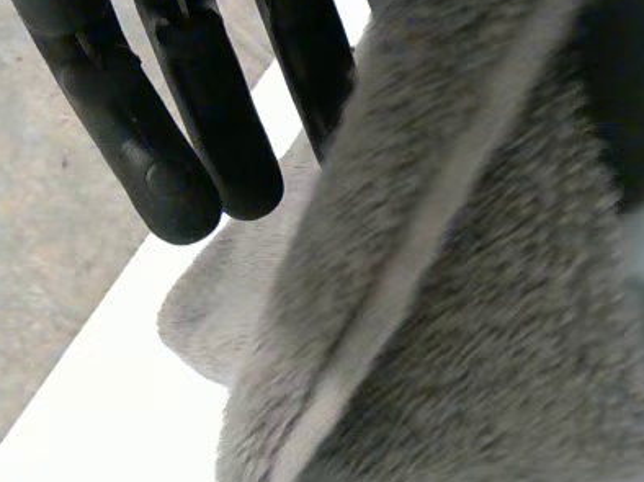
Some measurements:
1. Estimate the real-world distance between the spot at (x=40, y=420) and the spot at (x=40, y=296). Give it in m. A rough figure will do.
Close to 0.12 m.
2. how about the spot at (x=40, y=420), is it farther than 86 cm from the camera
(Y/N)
N
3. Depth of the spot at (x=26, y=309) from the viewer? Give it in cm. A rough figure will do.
I'd say 60 cm.
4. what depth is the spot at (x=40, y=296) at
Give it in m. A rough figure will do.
The spot at (x=40, y=296) sits about 0.60 m away.
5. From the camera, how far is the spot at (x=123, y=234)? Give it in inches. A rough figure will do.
I'd estimate 25 in.
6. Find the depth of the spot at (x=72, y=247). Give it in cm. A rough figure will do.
Close to 61 cm.
